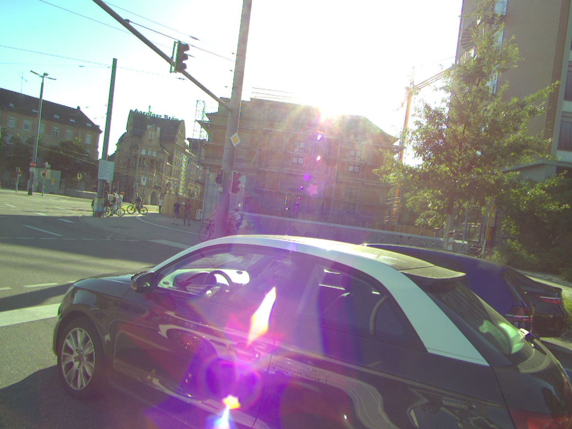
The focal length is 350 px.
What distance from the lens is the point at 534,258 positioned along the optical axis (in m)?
22.0

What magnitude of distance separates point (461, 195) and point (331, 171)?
29.5 metres

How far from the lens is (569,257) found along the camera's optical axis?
21.6 meters

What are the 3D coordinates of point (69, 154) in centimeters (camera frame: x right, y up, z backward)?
(-4479, 1201, -7390)

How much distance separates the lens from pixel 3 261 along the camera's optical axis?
23.8ft

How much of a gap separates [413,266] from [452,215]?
28.0 feet

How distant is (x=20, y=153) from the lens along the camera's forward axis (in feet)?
226

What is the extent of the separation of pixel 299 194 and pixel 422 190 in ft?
85.9

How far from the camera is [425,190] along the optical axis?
9199 mm

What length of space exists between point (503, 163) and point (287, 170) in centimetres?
2903

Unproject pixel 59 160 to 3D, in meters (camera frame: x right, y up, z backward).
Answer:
(-46.20, 10.60, -72.75)

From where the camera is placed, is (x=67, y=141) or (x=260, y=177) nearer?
(x=260, y=177)

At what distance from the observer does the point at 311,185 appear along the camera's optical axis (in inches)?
1453

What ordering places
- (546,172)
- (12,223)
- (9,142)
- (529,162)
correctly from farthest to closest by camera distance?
(9,142) > (546,172) > (12,223) > (529,162)

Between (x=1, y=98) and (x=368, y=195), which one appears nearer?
(x=368, y=195)

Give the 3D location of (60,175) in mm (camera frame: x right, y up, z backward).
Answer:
(-47125, 7835, -74668)

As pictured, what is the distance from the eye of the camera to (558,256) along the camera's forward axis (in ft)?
72.4

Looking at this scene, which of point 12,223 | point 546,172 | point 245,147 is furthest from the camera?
point 245,147

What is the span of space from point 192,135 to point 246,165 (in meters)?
6.25

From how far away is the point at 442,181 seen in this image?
29.6 feet

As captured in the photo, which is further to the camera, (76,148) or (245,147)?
(76,148)

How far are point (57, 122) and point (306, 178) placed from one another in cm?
7023

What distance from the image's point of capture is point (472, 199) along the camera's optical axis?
8.70 m
